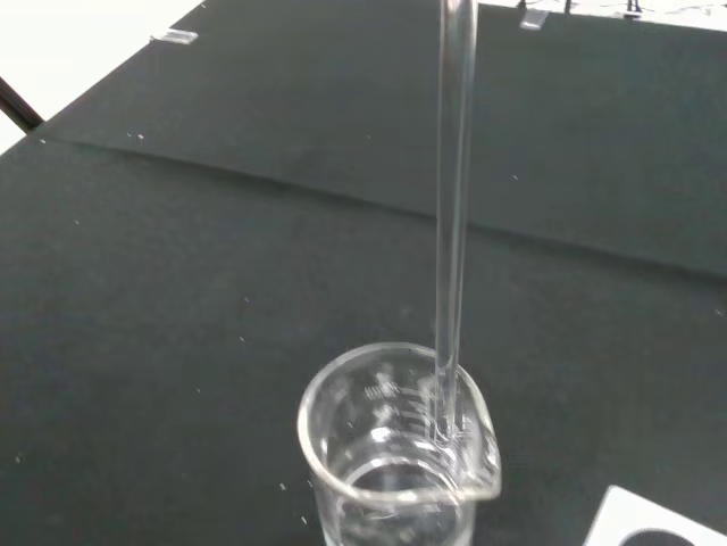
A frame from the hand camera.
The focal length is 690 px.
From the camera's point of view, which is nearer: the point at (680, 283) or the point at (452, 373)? The point at (452, 373) sits closer.
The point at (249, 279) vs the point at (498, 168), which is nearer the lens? The point at (249, 279) sits closer.
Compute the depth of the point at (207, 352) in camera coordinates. 39.8 cm from the camera.
